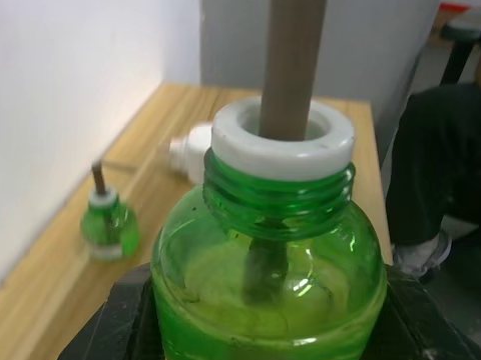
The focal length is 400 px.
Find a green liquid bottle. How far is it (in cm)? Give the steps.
Position in the image: (268, 358)
Opposite edges: (154, 278), (377, 240)
Apparent span = √((377 − 154)² + (278 − 240)²) = 226 px
Actual span ≈ 4.1 cm
Distance = focal length × actual span ÷ apparent span = 400 × 4.1 ÷ 226 = 7.3 cm
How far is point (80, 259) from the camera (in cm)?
30.6
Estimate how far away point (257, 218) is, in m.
0.062
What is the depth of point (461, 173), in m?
0.839
